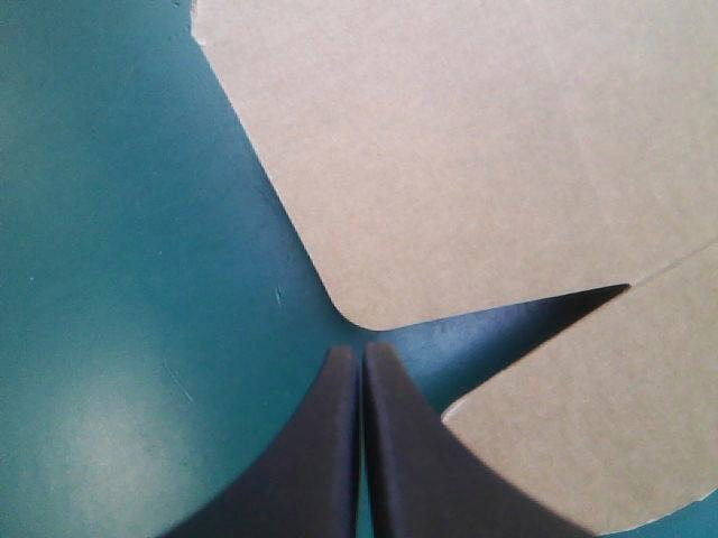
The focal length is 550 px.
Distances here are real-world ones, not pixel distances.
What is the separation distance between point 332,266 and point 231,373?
0.060m

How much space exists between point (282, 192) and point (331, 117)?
0.037 metres

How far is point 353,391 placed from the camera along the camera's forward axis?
96 mm

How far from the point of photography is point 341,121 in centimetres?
22.9

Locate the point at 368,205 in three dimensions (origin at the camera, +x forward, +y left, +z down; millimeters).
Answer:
(226, -6, -15)

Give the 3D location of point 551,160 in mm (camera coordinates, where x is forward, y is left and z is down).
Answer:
(229, -81, -33)

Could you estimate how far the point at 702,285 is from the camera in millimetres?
226

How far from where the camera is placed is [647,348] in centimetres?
22.2

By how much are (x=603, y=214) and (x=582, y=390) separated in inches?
2.80

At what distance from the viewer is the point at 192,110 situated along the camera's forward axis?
24.0 centimetres

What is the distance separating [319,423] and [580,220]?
17.6 cm

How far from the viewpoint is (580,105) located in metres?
0.232

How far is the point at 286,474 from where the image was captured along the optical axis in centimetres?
7.2

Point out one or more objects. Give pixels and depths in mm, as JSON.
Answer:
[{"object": "brown board", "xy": [471, 145], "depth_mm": 229}]

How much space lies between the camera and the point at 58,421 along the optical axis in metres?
0.224
